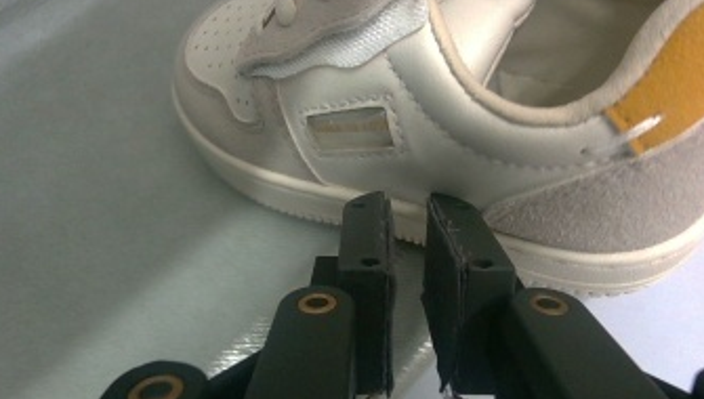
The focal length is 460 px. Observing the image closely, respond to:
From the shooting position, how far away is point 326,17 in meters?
0.093

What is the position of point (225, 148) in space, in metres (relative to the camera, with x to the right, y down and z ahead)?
(-0.036, -0.014, 0.131)

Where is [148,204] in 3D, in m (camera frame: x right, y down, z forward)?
(-0.071, 0.002, 0.160)

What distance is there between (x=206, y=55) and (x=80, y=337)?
0.310ft

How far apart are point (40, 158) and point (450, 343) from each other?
175 millimetres

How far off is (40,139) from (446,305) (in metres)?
0.179

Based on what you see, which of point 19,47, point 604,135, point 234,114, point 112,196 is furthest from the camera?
point 19,47

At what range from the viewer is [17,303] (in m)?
0.148

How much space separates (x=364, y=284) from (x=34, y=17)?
0.235m

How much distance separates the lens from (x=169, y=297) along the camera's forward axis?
14.1 centimetres

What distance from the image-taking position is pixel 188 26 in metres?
0.203

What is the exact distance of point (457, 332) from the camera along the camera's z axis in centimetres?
7.5

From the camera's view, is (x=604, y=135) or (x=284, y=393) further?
(x=604, y=135)

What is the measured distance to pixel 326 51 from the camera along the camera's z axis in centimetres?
9.2

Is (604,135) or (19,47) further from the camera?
(19,47)

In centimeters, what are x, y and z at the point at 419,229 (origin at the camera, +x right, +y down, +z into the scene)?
(1.7, 0.8, 11.6)

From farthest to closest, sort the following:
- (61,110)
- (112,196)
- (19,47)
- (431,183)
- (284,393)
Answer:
(19,47) > (61,110) > (112,196) > (431,183) > (284,393)

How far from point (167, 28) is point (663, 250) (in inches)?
8.00

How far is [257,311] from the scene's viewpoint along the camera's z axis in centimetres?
13.4

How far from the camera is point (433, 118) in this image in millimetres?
89

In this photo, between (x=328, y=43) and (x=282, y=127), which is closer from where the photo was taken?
(x=328, y=43)

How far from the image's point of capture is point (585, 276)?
96 mm

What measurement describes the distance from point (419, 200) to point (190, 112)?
0.077 meters
